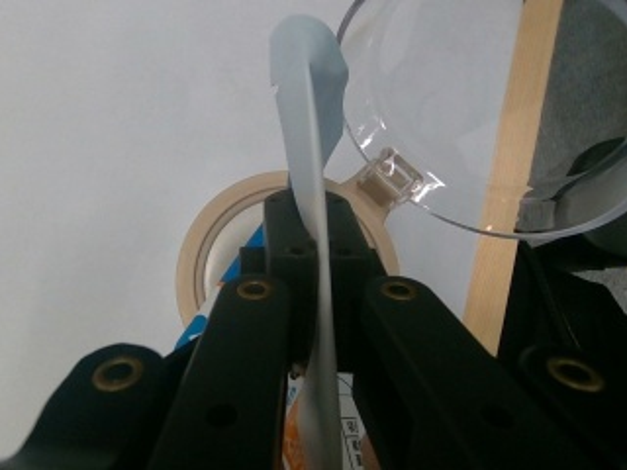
| Euclidean distance the surface at x=22, y=418 to the surface at x=132, y=437 | 0.215 m |
| Euclidean distance the surface at x=504, y=55 to the surface at x=51, y=177 | 0.293 m |
| Euclidean distance the surface at x=514, y=343 to the surface at x=102, y=337 | 0.305 m |
| depth to the surface at x=22, y=418 | 0.207 m |
| closer: the surface at x=51, y=177 or the surface at x=504, y=55 | The surface at x=51, y=177 |
| the surface at x=247, y=353 vs the surface at x=514, y=343 closest | The surface at x=247, y=353 |
